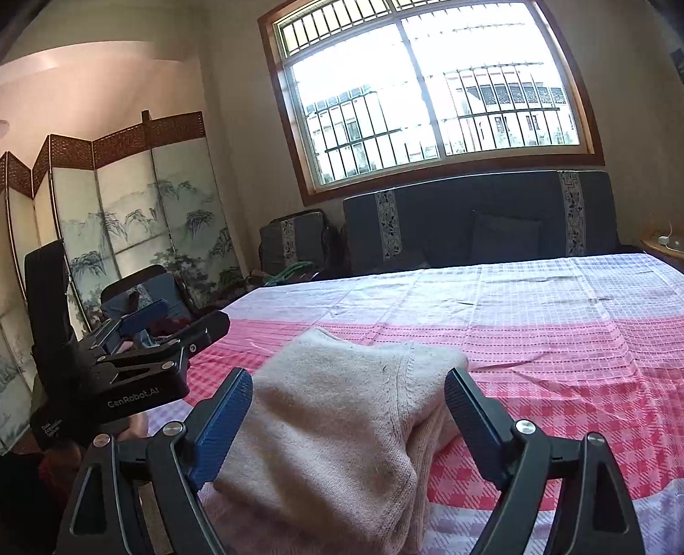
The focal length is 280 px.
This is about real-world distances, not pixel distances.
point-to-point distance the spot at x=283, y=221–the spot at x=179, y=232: 86 centimeters
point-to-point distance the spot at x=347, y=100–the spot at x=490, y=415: 221 centimeters
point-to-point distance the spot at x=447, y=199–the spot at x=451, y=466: 137 centimeters
